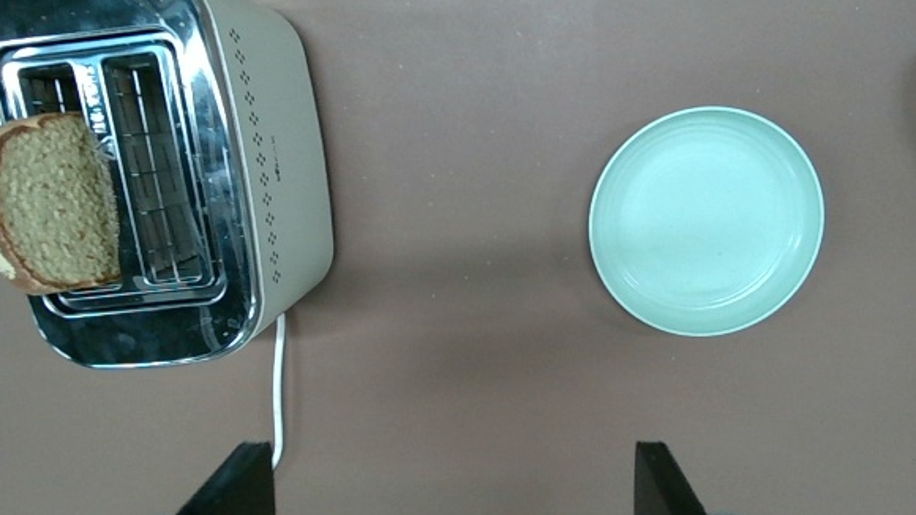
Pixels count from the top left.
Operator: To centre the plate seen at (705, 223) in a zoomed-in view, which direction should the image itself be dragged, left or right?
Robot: left
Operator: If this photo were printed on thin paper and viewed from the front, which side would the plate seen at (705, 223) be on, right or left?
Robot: right
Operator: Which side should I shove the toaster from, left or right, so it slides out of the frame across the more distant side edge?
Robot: left
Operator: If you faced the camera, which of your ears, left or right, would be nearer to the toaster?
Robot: right
